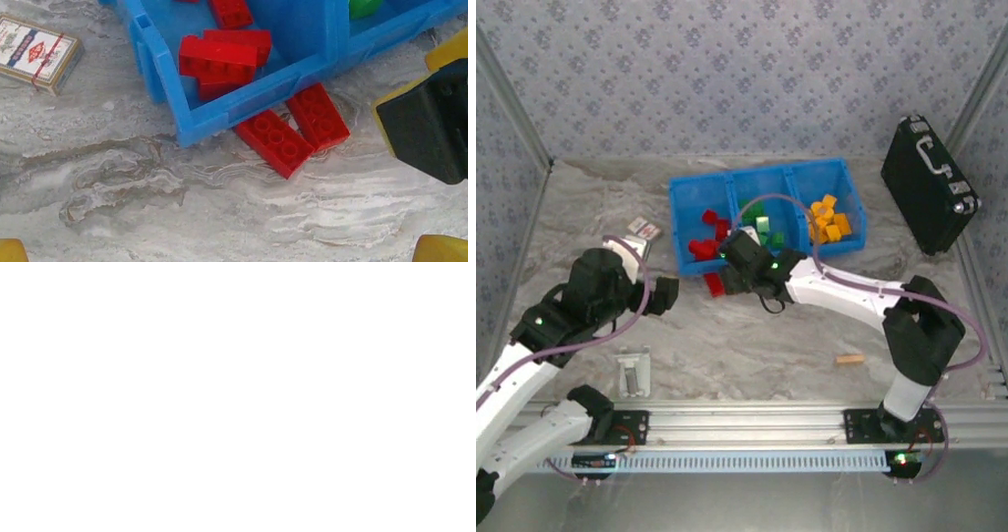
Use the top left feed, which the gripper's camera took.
### From the wrist cam's point of view, where is the red bin at [139, 25] relative to the gripper's aim, horizontally and vertically? No need to be exact.
left: 5 centimeters / up: 1 centimeter

### How far must the jaws travel forward to reach the level of the red bin at [139, 25]? No need to be exact.
about 20 centimeters

